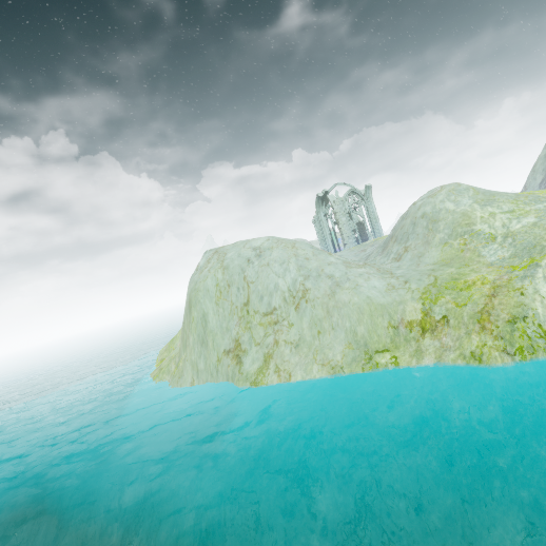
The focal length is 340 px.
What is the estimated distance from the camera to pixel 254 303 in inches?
847

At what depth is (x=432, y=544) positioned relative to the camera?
1061 centimetres

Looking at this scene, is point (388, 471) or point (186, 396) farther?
point (186, 396)

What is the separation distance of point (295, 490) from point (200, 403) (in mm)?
10046

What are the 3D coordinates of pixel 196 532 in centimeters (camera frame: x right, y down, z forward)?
(-311, 1057, 1392)

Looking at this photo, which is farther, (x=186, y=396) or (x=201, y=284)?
(x=201, y=284)

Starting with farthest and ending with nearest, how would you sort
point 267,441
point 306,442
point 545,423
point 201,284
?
point 201,284 > point 267,441 > point 306,442 > point 545,423

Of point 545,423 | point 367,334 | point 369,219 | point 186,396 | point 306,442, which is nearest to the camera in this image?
point 545,423

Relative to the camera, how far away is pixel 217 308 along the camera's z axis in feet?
73.9

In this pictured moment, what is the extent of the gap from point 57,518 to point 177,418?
26.9 ft

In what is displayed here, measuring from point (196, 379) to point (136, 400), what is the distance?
21.6 ft

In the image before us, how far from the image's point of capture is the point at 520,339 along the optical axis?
12763 mm

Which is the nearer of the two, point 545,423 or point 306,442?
point 545,423

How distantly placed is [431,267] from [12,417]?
4841cm

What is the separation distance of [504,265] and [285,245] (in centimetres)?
1228

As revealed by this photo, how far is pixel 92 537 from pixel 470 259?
23646 mm

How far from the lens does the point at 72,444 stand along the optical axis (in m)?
24.9

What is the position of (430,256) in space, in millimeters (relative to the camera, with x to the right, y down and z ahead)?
(9201, -951, 19776)

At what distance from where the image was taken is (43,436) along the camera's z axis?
28607 mm

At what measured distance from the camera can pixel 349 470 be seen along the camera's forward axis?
41.6ft

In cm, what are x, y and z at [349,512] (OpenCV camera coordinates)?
(263, 827, 1184)

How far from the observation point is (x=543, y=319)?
504 inches

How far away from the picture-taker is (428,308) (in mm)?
16017
